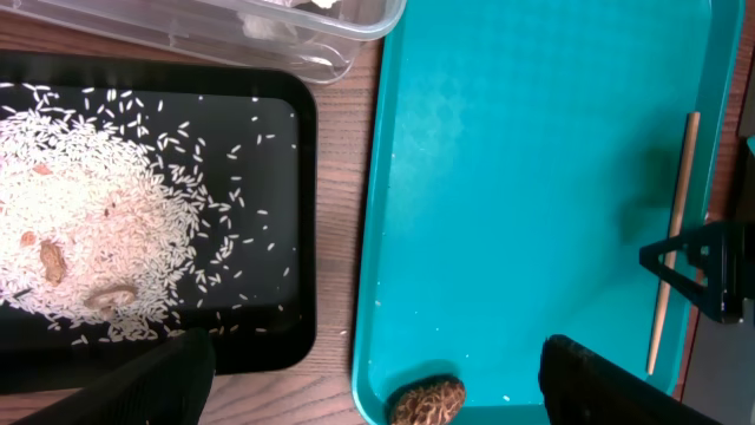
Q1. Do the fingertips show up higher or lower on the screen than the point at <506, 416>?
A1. higher

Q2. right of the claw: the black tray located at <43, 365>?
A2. nope

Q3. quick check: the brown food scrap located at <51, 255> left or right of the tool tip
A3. left

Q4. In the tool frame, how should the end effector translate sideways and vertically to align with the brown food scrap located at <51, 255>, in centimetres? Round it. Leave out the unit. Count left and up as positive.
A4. 20, -6

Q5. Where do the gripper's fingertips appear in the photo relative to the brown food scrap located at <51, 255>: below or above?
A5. below

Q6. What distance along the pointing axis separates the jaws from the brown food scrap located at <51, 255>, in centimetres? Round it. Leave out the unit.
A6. 13

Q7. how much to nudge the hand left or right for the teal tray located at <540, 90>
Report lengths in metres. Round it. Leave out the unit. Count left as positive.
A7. -0.13

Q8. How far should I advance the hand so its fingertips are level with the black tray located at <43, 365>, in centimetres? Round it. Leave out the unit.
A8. 10

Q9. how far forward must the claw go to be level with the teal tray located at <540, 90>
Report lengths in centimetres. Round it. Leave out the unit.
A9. 25

